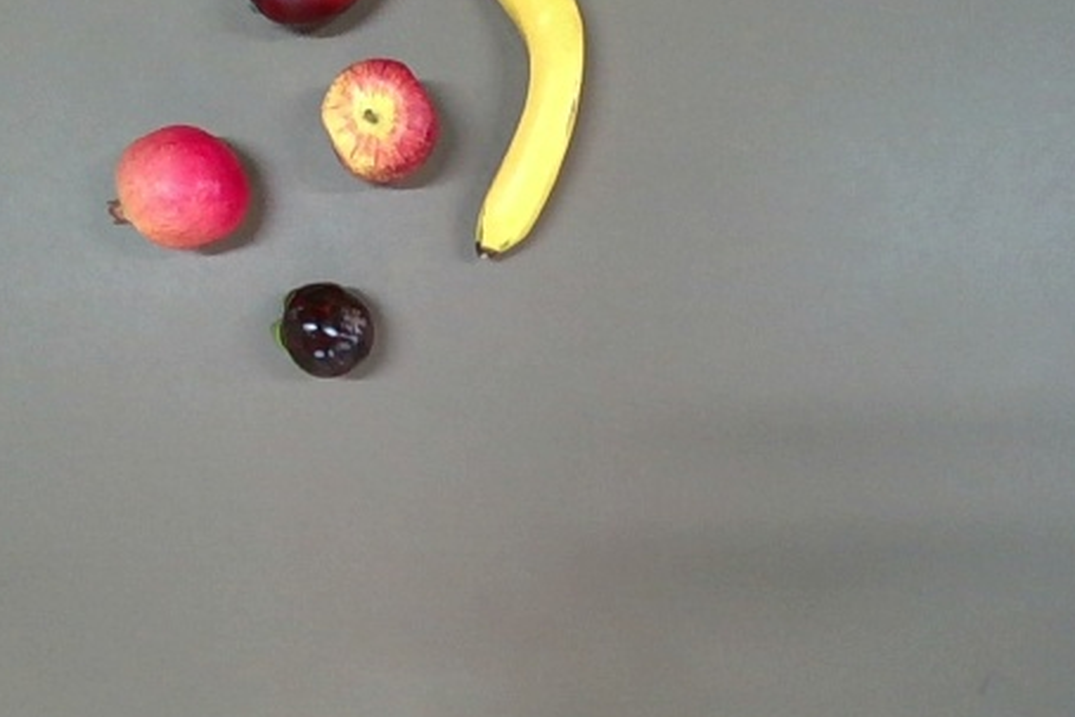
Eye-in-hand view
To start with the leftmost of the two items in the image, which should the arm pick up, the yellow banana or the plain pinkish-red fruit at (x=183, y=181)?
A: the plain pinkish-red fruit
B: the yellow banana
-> A
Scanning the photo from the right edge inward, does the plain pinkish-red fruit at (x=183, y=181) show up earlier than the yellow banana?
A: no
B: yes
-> A
